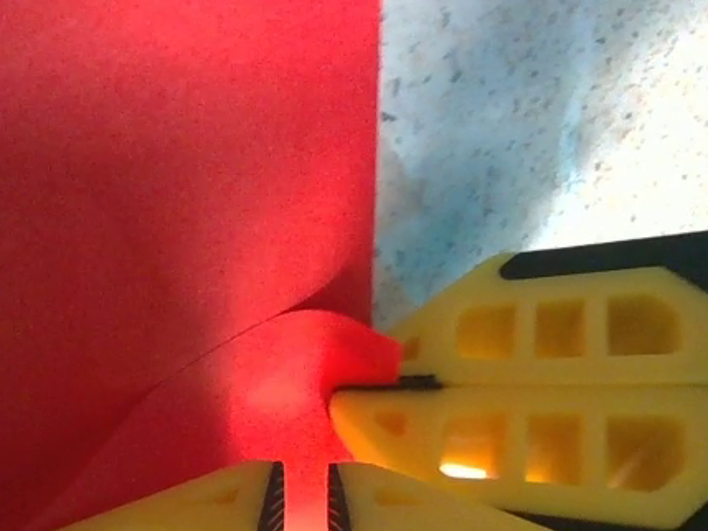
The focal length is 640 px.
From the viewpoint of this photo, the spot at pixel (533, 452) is 10 cm away.
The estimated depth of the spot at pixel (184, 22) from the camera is 8 cm.
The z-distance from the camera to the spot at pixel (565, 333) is 11 cm.
